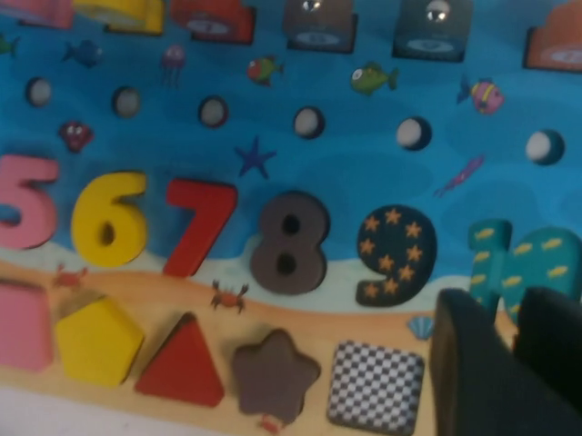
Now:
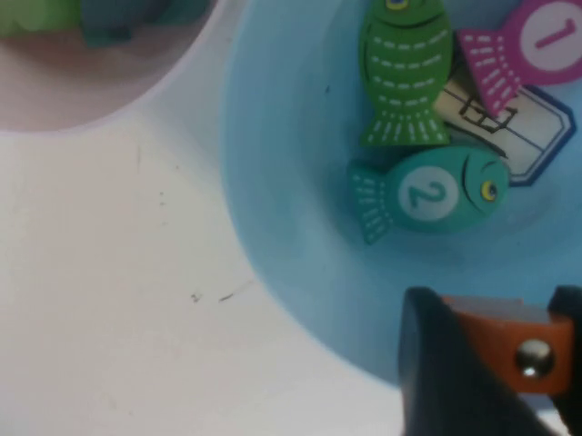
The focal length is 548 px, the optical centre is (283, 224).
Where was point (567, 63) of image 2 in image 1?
out of view
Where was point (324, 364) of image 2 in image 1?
out of view
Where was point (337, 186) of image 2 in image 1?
out of view
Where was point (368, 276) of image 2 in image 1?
out of view
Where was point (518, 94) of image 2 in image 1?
out of view
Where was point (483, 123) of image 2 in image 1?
out of view
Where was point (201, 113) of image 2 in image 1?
out of view
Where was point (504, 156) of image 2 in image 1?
out of view
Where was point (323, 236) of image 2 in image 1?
out of view
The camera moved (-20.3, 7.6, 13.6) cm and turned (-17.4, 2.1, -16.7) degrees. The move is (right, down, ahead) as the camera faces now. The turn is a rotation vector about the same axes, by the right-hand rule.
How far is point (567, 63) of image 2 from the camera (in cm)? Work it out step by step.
In image 1: out of view, so can't triangulate
Estimated depth ≈ 13.4 cm
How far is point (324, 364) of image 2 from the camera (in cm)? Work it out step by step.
In image 1: out of view, so can't triangulate
Estimated depth ≈ 19.1 cm
